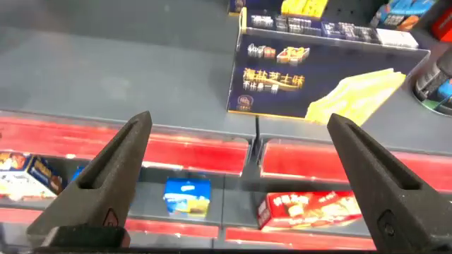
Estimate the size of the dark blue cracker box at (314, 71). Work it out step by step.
True span: about 16.2 cm
Edges: (234, 59), (401, 84)
Span in pixels = sqrt((401 - 234)^2 + (84 - 59)^2) = 169 px
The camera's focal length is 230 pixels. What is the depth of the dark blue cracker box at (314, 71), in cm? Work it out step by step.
Distance = focal length * true span / span in pixels = 230 * 16.2 / 169 = 22.0 cm
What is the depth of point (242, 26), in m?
0.190
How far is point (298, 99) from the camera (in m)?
0.249
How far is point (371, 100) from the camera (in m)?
0.240
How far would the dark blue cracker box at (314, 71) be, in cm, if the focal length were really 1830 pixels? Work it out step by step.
Distance = focal length * true span / span in pixels = 1830 * 16.2 / 169 = 175.4 cm
